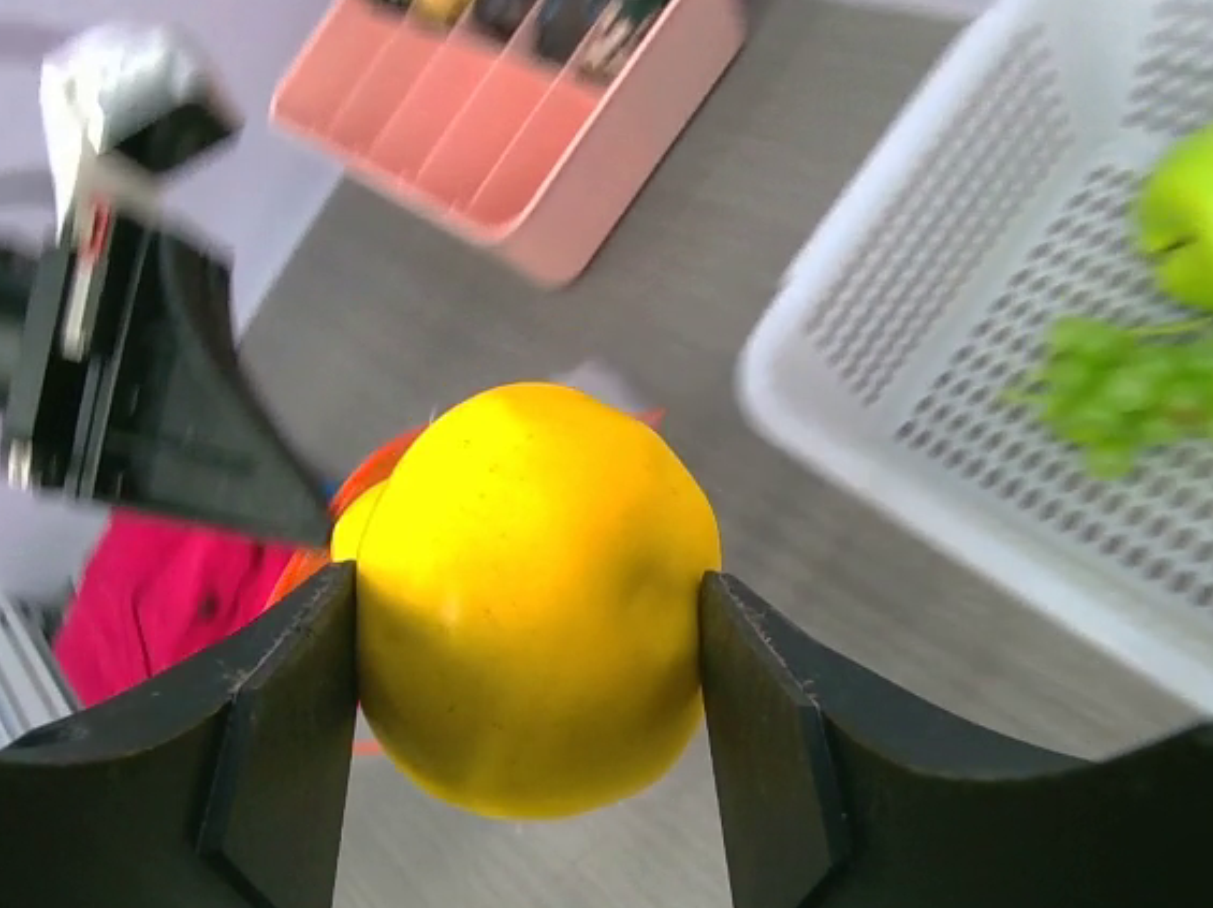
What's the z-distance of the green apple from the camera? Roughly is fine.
33cm.
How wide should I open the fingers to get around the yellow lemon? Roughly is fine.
6cm.
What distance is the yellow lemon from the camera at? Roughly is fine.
12cm.
